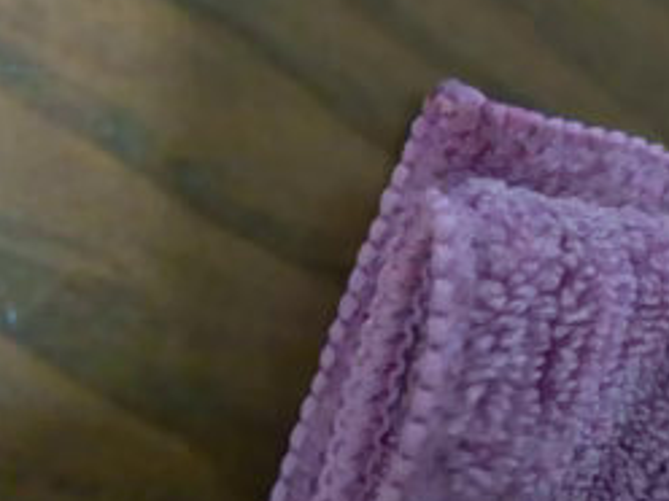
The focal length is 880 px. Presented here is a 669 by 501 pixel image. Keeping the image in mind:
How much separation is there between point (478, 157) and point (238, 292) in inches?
1.09

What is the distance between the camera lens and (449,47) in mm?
91

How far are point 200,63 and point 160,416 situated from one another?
0.03 m

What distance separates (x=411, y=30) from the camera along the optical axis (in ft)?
0.29

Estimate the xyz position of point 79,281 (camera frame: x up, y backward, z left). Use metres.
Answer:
(-0.003, -0.083, 0.021)

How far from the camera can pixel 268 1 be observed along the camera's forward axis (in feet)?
0.28

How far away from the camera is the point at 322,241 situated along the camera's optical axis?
8.9cm

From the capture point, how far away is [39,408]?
0.08 meters

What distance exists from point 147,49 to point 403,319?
33mm

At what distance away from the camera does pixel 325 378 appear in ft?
0.29

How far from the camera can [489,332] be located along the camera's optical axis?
0.279 feet

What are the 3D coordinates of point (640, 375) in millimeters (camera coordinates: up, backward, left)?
(-14, -91, -33)

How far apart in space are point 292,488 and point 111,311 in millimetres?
24

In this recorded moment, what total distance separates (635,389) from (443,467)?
0.077 ft

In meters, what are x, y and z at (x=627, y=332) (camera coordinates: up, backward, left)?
(-0.009, -0.089, -0.031)

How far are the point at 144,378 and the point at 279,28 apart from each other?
0.114 feet

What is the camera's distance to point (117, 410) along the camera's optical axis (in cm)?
8.5

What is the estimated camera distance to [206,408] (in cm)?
8.7
